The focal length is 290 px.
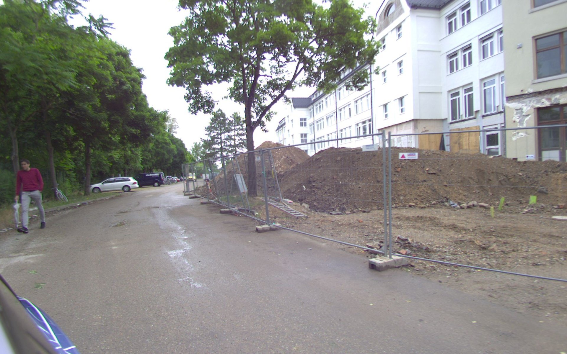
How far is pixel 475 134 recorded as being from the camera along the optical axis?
27369mm

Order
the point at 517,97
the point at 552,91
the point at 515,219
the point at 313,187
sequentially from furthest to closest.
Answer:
the point at 517,97, the point at 552,91, the point at 313,187, the point at 515,219

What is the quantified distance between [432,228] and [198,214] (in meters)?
7.38

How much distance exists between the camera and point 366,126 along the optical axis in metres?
46.7

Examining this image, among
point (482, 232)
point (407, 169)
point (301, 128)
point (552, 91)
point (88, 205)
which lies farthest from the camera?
point (301, 128)

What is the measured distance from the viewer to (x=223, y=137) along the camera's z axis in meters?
72.7

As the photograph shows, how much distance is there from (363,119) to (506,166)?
37840 millimetres

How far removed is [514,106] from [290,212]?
1812cm

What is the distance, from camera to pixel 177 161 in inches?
3080

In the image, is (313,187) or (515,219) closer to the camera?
(515,219)

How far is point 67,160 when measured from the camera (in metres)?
25.4

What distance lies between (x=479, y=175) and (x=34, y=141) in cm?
2178

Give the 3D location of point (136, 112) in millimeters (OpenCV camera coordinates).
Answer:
(-10036, -4325, 20744)

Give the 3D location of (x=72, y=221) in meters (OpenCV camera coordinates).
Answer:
(-6.89, 1.48, 9.83)

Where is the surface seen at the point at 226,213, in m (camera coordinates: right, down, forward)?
(-1.85, 1.27, 10.29)

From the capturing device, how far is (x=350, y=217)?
27.2 ft

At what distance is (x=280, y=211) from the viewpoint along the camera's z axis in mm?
9934

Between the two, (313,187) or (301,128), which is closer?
(313,187)

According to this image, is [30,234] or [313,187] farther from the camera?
[313,187]

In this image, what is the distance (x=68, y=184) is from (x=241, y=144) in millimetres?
47657

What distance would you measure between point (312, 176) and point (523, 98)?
15.2m

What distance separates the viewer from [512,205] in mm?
8642

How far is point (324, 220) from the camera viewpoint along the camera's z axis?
7947 mm
